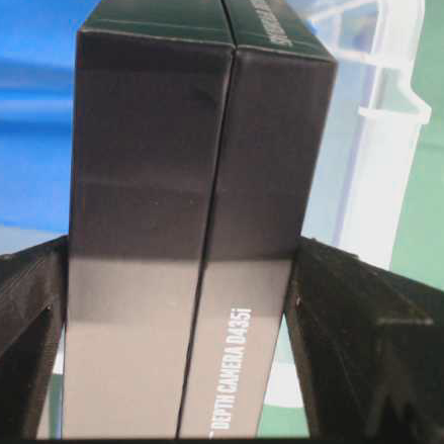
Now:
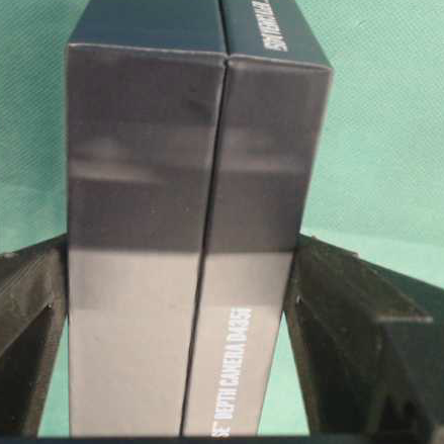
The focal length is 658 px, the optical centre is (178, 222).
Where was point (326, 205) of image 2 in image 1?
hidden
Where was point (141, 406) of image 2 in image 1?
out of view
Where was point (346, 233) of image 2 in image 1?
out of view
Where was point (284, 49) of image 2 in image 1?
moved
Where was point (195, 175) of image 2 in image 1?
moved
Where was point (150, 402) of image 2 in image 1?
out of view
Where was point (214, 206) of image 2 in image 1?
moved
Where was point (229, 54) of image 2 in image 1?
moved
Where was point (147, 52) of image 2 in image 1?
moved
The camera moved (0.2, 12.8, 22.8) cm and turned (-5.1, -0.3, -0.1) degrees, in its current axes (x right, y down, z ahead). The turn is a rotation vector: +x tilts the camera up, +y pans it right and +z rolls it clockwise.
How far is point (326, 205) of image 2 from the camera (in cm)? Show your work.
Same point in image 1: hidden, so can't triangulate
Depth by eye ≈ 27.1 cm
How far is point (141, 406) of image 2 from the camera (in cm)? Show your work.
Same point in image 1: out of view, so can't triangulate
Depth by eye ≈ 16.0 cm
